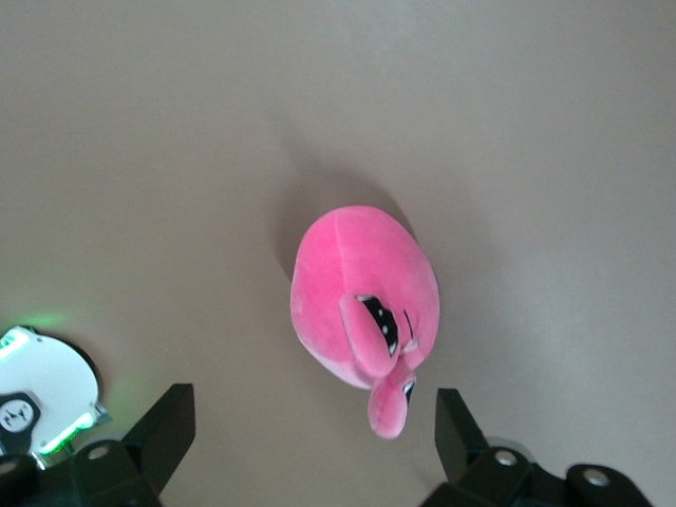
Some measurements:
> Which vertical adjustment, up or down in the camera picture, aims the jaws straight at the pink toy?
Move up in the image.
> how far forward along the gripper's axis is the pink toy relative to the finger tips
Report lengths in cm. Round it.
Still 18 centimeters.
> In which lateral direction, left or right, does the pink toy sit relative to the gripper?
Should be right.
